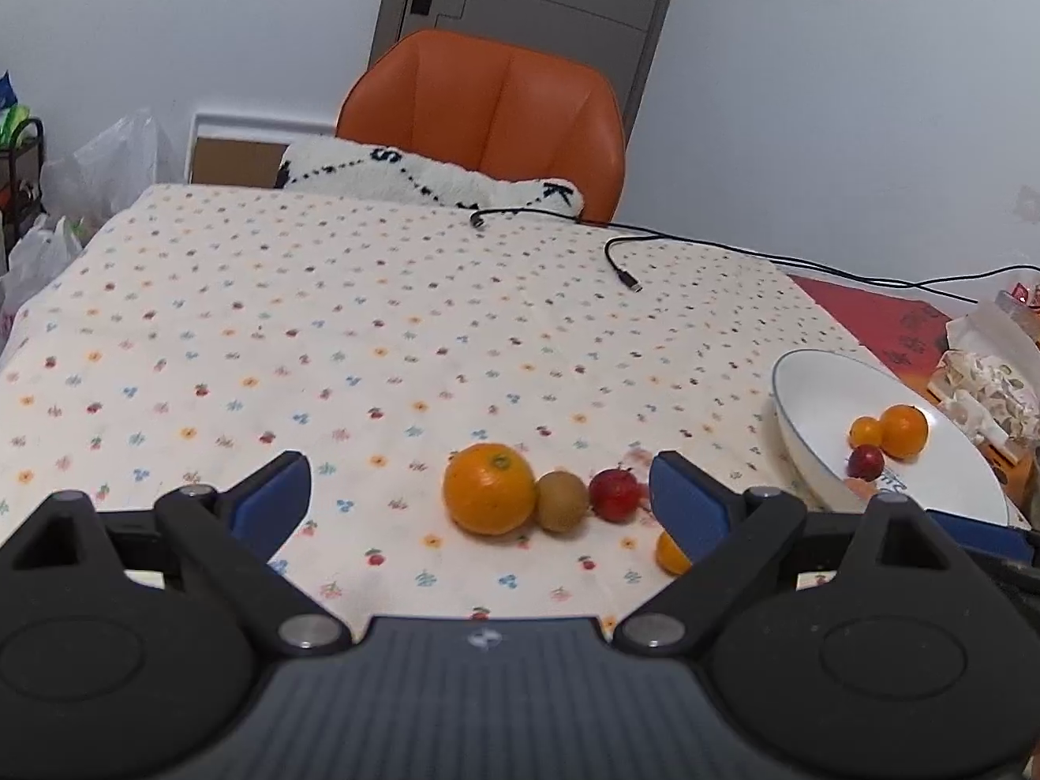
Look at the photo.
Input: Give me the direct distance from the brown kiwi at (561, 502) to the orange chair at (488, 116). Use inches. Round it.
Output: About 34 in
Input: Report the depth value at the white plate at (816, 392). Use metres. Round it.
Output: About 0.38 m
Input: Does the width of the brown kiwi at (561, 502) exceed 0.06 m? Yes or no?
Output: No
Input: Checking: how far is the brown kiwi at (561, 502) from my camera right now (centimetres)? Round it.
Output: About 24 cm
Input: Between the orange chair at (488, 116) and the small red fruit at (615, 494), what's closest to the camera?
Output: The small red fruit
